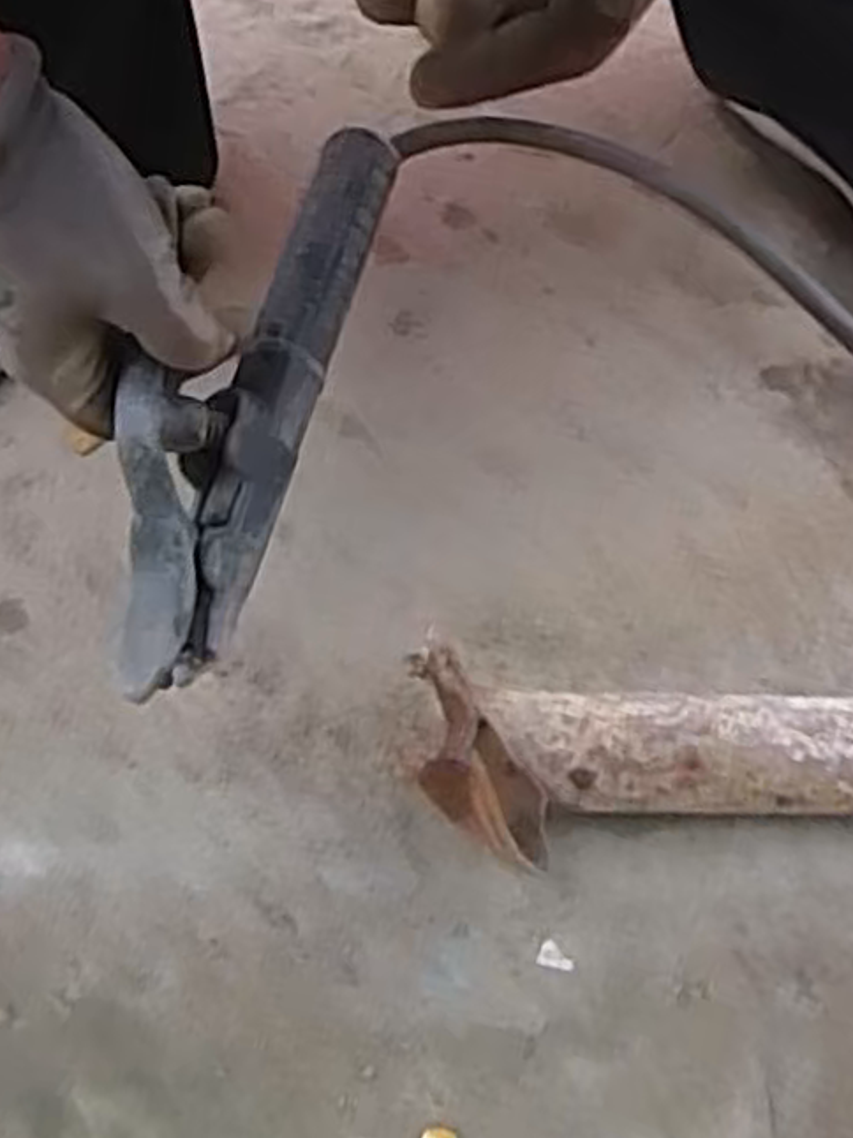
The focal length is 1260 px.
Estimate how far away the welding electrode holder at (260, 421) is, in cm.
50.9
